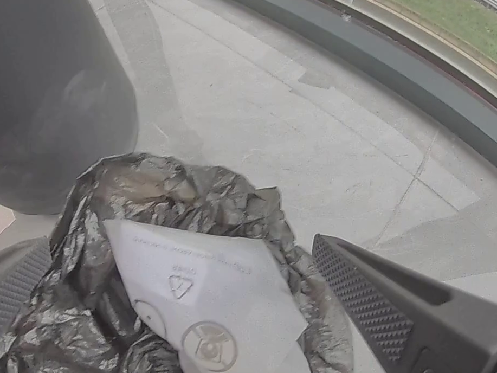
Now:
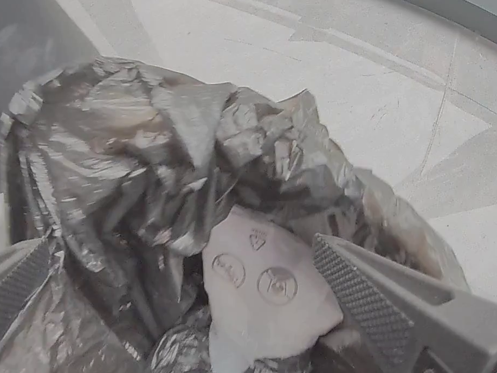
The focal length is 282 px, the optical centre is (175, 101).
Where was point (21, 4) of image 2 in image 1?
[89, 52]
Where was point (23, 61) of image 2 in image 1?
[83, 100]
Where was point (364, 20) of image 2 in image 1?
[359, 106]
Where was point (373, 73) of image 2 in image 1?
[355, 154]
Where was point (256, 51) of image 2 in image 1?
[264, 115]
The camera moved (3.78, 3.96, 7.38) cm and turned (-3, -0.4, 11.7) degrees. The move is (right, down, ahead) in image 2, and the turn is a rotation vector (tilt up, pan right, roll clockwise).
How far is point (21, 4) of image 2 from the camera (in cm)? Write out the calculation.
In image 1: (89, 52)
Lens distortion: too large to triangulate
Estimated depth ≈ 24.1 cm
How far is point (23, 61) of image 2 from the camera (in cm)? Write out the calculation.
In image 1: (83, 100)
Lens distortion: too large to triangulate
Estimated depth ≈ 23.7 cm
